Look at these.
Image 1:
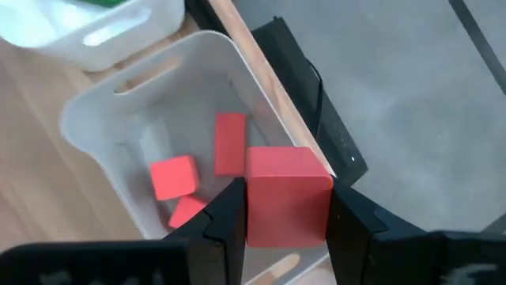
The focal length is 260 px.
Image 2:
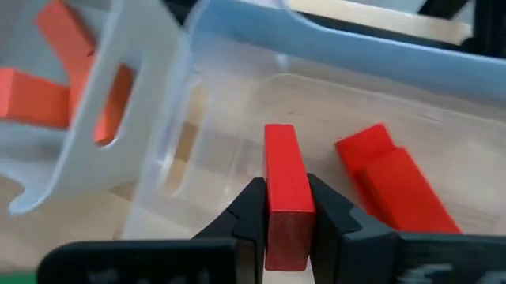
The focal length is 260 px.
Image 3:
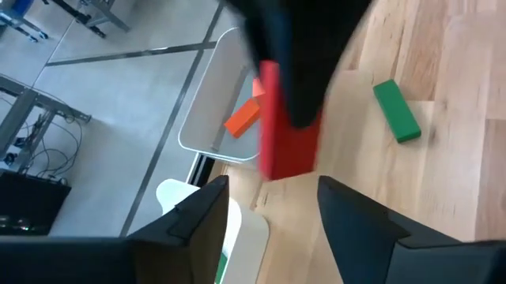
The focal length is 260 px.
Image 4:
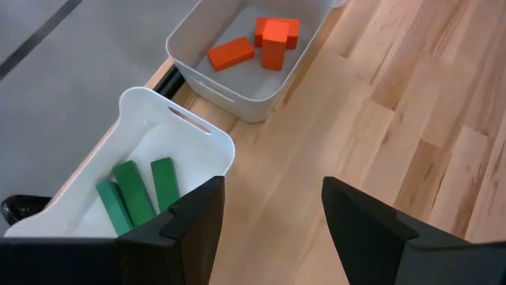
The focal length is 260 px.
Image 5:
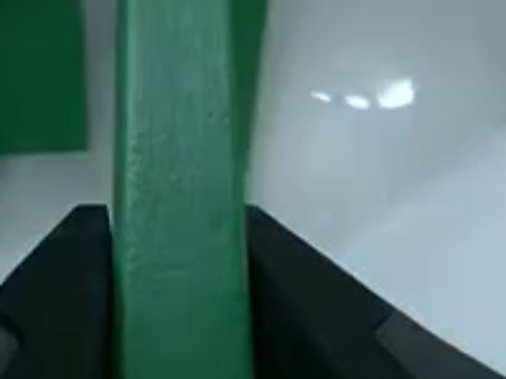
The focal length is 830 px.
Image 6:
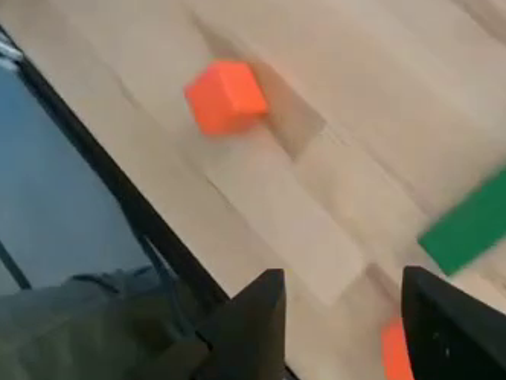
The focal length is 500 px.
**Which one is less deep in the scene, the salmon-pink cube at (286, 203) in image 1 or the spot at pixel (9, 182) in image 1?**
the salmon-pink cube at (286, 203) in image 1

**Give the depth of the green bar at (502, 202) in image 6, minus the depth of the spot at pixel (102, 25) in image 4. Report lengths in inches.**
-45.7 inches

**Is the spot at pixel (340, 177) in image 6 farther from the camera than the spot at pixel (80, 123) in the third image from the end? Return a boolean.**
false

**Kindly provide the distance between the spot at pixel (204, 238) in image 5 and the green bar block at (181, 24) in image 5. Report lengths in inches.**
1.0 inches

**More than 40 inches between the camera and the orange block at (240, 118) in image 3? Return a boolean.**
false

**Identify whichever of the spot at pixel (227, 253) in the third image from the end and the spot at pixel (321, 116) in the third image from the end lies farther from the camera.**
the spot at pixel (321, 116) in the third image from the end

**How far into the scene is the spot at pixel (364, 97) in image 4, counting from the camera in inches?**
14.0 inches

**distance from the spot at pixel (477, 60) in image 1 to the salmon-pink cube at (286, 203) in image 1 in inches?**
65.0 inches

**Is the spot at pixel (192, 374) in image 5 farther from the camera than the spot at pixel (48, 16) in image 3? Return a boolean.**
false

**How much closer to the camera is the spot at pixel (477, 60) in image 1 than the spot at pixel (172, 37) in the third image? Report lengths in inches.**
42.3 inches

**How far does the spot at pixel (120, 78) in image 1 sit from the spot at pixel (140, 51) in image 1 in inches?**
3.8 inches

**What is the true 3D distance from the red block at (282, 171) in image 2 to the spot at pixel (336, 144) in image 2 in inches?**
2.8 inches

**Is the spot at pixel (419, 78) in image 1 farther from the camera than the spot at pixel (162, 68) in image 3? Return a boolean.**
false

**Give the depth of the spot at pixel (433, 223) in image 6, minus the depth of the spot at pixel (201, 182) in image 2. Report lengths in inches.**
2.0 inches

